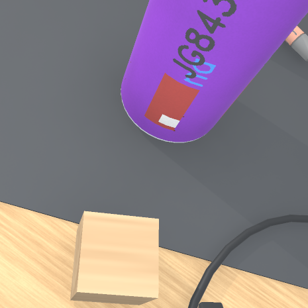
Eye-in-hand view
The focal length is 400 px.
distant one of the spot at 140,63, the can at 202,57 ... The spot at 140,63.
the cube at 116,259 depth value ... 14.3 cm.
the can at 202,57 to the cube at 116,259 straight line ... 7.8 cm.
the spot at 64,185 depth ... 18.0 cm.
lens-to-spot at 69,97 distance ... 20.0 cm.
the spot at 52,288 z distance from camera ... 16.1 cm.
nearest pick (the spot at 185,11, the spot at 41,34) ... The spot at 185,11.
